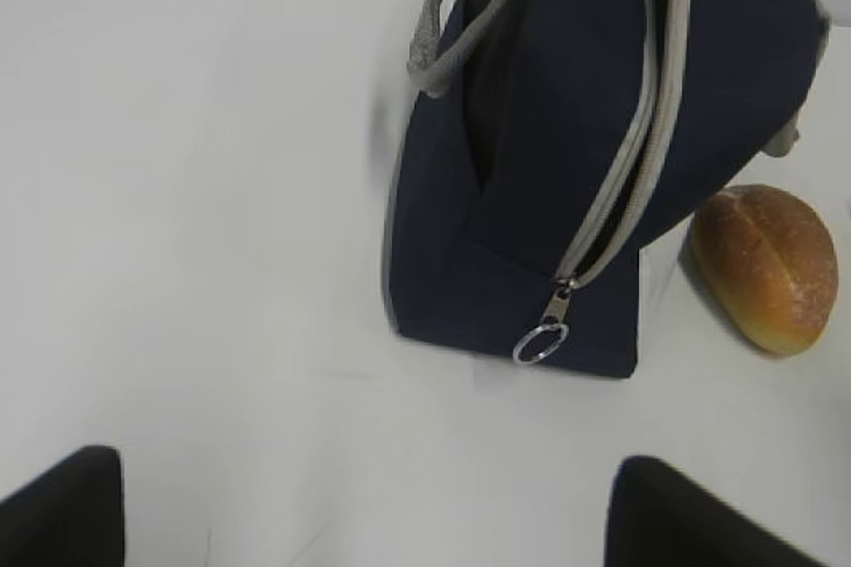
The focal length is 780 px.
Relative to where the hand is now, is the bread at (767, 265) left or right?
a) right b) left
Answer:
a) right
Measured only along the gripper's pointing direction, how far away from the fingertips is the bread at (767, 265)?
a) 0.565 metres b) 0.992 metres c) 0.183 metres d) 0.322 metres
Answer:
d) 0.322 metres
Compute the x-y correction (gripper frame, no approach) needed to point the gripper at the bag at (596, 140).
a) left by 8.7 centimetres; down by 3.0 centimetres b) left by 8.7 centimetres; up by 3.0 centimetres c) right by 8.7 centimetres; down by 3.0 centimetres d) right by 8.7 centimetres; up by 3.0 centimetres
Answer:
d) right by 8.7 centimetres; up by 3.0 centimetres
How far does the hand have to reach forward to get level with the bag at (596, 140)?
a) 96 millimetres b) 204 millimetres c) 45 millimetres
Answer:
b) 204 millimetres
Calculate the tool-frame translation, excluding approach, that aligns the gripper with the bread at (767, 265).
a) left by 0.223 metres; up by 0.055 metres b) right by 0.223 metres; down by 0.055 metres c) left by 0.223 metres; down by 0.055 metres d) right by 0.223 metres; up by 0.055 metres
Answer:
b) right by 0.223 metres; down by 0.055 metres
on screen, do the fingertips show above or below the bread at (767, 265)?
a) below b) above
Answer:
a) below
